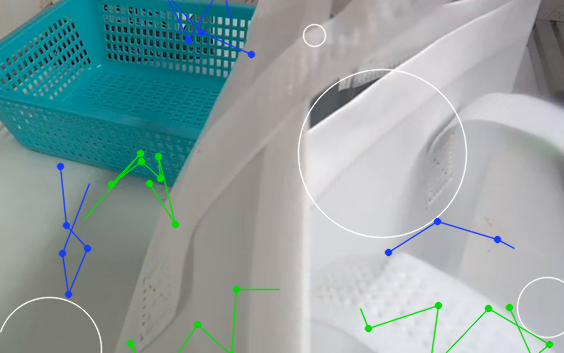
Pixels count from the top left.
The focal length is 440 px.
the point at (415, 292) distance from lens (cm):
9.7
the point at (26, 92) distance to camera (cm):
50.9
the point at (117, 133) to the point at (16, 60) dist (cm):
21.2
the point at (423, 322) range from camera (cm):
9.4
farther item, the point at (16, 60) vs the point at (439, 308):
point at (16, 60)
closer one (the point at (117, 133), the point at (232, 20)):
point at (117, 133)
